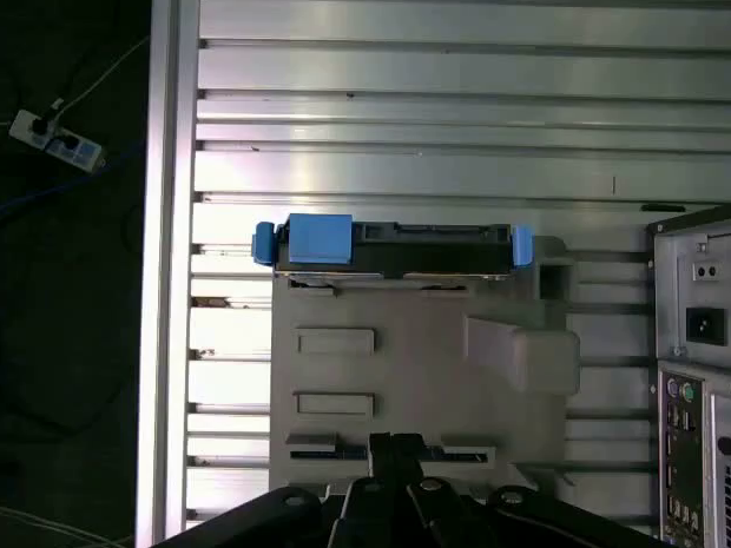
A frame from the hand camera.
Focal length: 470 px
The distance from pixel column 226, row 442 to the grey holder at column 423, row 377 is 6.1 inches.
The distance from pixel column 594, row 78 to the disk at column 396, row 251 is 10.5 inches.
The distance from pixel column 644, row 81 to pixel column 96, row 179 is 47.6 inches.
